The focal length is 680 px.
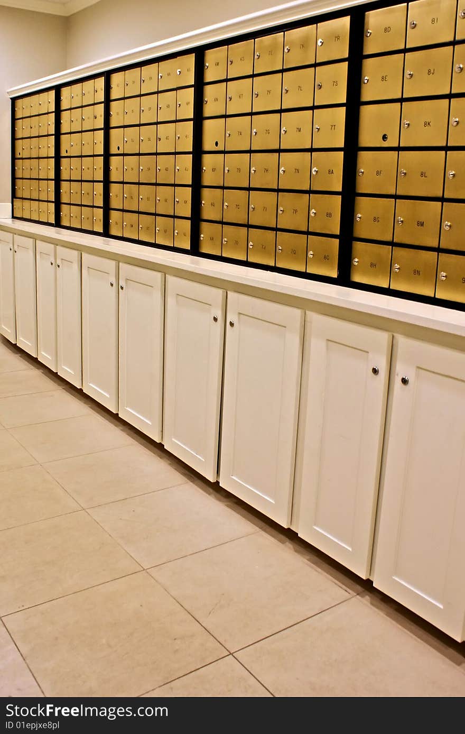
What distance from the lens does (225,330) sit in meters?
2.48

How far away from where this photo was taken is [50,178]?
4375mm

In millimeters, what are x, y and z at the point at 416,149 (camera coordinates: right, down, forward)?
(517, -611, 1902)

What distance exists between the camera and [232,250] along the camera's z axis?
2.69 meters

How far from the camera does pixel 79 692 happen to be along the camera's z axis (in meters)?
1.58

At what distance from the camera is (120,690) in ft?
5.21

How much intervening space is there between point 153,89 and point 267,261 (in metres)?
1.16

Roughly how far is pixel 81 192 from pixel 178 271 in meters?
1.50

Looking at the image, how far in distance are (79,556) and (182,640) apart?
55cm

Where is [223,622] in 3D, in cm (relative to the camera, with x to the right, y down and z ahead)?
(-2, 71, 188)

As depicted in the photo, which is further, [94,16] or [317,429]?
[94,16]

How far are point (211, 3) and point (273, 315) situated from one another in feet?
7.74

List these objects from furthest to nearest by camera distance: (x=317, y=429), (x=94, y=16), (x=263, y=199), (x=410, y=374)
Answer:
(x=94, y=16)
(x=263, y=199)
(x=317, y=429)
(x=410, y=374)

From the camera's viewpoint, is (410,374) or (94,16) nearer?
(410,374)

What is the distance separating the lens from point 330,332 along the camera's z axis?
201 cm

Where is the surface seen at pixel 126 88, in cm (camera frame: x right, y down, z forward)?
(-52, -136, 331)

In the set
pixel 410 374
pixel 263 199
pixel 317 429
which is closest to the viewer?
pixel 410 374

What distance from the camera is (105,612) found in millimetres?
1892

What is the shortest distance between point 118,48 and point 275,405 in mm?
3407

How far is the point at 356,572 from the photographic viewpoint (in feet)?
6.58

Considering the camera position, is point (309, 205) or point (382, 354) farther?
point (309, 205)

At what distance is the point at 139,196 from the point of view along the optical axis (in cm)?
333

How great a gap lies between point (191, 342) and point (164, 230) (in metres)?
0.73
